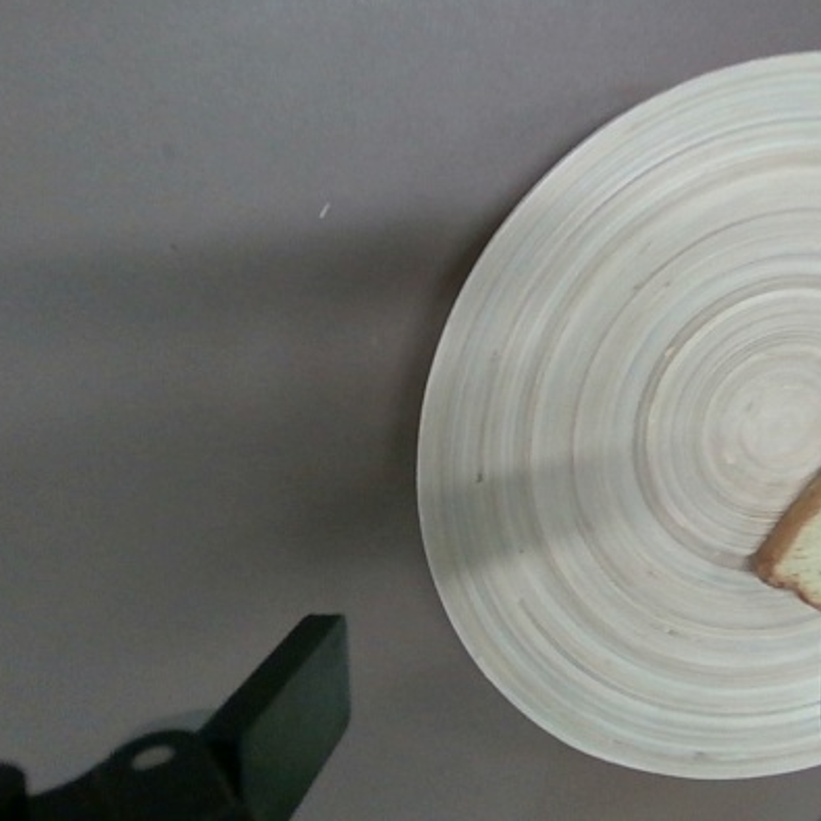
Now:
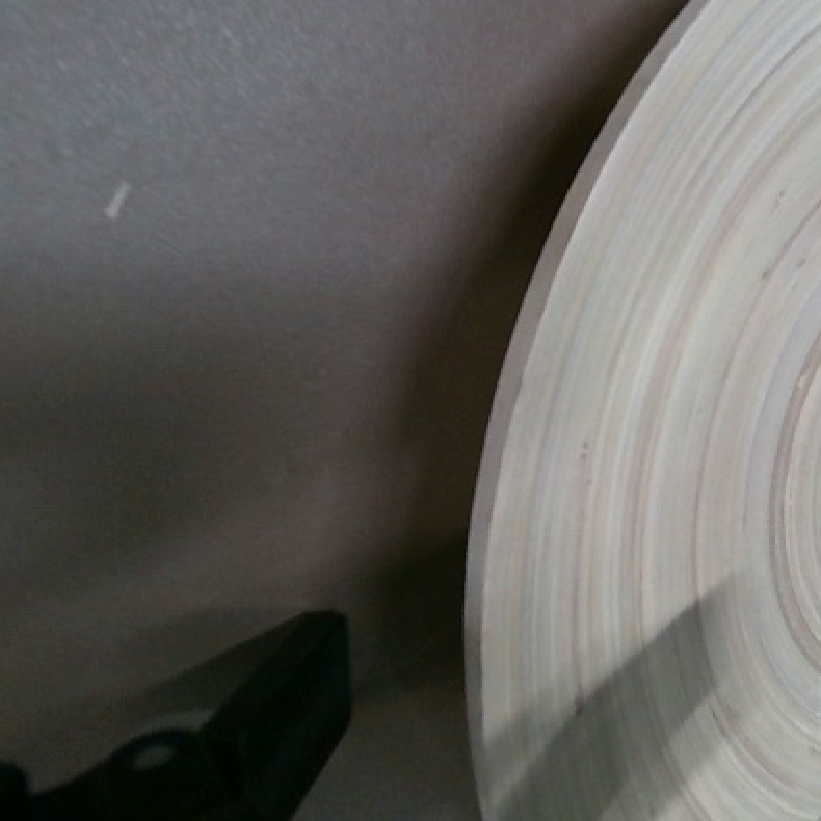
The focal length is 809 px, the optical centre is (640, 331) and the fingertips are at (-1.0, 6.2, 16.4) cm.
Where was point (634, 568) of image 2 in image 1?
[527, 426]
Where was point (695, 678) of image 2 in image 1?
[565, 498]
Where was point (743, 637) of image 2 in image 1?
[605, 488]
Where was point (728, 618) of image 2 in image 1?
[595, 474]
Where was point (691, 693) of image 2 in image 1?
[561, 504]
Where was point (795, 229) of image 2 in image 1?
[661, 264]
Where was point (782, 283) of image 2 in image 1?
[651, 293]
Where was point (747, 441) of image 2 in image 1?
[619, 378]
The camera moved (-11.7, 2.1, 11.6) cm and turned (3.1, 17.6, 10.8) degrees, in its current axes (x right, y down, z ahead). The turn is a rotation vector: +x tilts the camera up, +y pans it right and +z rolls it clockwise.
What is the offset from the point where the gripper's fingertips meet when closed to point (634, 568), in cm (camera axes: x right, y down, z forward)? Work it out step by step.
Same point in image 1: (527, 426)
Lens distortion: small
Without the rotation = (527, 426) rotated by (-3.1, -17.6, -10.8) degrees = (280, 529)
Shift in x = 280 - 634 = -354 px
Pixels from centre = 280 - 640 = -360 px
Depth = (focal length × move right - pixels from centre × move ahead) / shift = (809 × (-11.7) - (-360) × 11.6) / (-354) = (-9465.3 - (-4176)) / (-354) = -5289.3 / (-354) = 14.9 cm
Right of the camera = (x - centre x) × depth / focal length = (634 - 640) × 14.9 / 809 = -0.1 cm
Down from the camera = (y - centre y) × depth / focal length = (568 - 331) × 14.9 / 809 = 4.4 cm
From the fingertips = (right, down, depth) - fingertips = (-0.1, 4.4, 14.9) - (-1.0, 6.2, 16.4) = (0.9, -1.8, -1.5) cm
Between the fingers? no
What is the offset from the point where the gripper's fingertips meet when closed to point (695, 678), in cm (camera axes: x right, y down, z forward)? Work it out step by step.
Same point in image 1: (565, 498)
Lens distortion: small
Without the rotation = (565, 498) rotated by (-3.1, -17.6, -10.8) degrees = (338, 596)
Shift in x = 338 - 695 = -357 px
Pixels from centre = 338 - 640 = -302 px
Depth = (focal length × move right - pixels from centre × move ahead) / shift = (809 × (-11.7) - (-302) × 11.6) / (-357) = (-9465.3 - (-3503.2)) / (-357) = -5962.1 / (-357) = 16.7 cm
Right of the camera = (x - centre x) × depth / focal length = (695 - 640) × 16.7 / 809 = 1.1 cm
Down from the camera = (y - centre y) × depth / focal length = (678 - 331) × 16.7 / 809 = 7.2 cm
From the fingertips = (right, down, depth) - fingertips = (1.1, 7.2, 16.7) - (-1.0, 6.2, 16.4) = (2.1, 1.0, 0.3) cm
Between the fingers? maybe
